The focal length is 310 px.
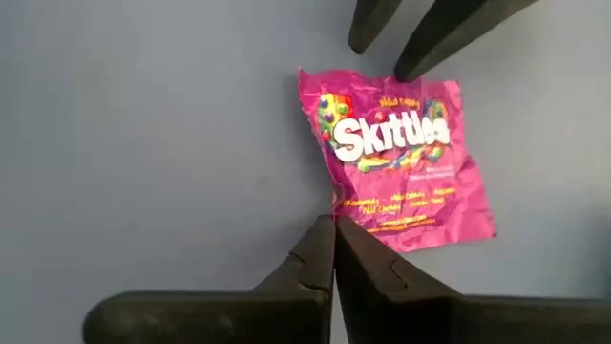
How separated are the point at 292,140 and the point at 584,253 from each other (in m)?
0.166

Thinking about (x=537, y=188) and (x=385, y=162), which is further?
(x=537, y=188)

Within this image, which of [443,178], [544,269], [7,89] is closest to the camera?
[7,89]

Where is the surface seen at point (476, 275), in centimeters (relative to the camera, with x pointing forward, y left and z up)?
(13.3, -7.3, -4.4)

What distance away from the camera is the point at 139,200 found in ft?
0.301

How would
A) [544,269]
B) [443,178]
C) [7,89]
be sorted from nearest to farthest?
1. [7,89]
2. [443,178]
3. [544,269]

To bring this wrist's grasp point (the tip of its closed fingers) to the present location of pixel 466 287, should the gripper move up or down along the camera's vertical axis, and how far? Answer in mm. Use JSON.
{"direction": "down", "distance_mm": 30}

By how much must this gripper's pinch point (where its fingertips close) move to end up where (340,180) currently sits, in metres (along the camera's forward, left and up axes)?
(-0.002, -0.001, 0.016)

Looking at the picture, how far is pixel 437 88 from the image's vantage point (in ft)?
0.415

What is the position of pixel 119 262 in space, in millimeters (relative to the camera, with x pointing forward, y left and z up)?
(88, 54, -26)

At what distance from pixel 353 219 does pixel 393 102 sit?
0.151 feet

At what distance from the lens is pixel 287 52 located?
113 mm

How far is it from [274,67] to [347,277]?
0.245ft

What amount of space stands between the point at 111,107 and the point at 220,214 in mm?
45

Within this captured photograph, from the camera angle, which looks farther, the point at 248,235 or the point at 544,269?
the point at 544,269

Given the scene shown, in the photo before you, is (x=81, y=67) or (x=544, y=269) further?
(x=544, y=269)

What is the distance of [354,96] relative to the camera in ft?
0.365

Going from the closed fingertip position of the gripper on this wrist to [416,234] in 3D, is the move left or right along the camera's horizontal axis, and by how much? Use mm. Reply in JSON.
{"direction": "right", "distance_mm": 30}

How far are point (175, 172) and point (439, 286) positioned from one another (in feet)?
0.260

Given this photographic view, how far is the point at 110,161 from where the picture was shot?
9.0 centimetres

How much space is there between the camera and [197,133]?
9.9cm

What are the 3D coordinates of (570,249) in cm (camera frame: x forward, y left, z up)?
(15.6, -13.3, -3.9)

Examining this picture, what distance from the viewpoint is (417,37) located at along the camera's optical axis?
111 millimetres

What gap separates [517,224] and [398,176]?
7.6 cm

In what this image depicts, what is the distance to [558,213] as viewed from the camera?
6.12 inches

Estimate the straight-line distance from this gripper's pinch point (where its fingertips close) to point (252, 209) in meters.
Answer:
0.030

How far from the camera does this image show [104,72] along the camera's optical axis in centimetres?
9.2
